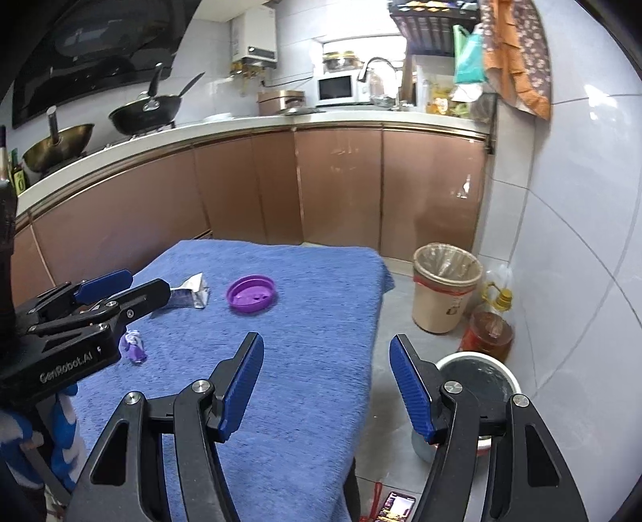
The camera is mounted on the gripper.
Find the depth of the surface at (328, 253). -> 0.536 m
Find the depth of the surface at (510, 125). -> 0.545 m
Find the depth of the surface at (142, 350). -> 0.300 m
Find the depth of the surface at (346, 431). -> 0.224 m
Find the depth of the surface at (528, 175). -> 0.596 m
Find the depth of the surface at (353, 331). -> 0.346 m
